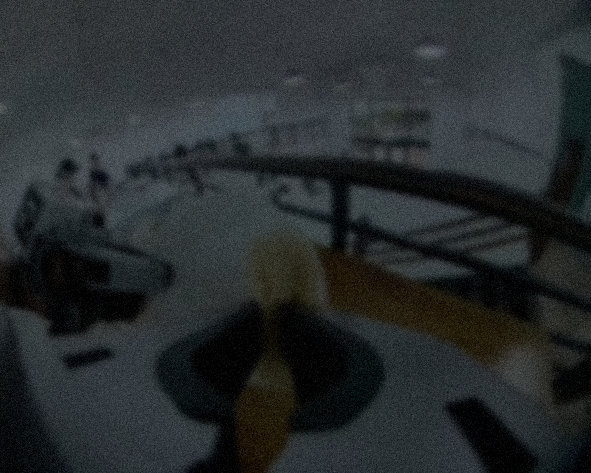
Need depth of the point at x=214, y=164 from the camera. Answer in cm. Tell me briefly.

About 96.5 centimetres from the camera.

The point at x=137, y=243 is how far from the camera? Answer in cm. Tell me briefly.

About 100.8 centimetres.

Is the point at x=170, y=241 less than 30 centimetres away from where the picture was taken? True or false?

true

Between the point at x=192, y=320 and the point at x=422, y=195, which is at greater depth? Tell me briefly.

The point at x=422, y=195, it's more distant.

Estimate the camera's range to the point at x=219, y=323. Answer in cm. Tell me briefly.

Somewhere near 7.3 centimetres.

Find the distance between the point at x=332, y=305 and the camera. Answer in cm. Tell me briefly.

45.0 centimetres.

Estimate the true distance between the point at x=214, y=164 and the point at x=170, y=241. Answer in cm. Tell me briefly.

I'd say 105.0 centimetres.

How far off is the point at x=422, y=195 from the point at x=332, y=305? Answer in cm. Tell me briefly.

Around 37.2 centimetres, point to point.

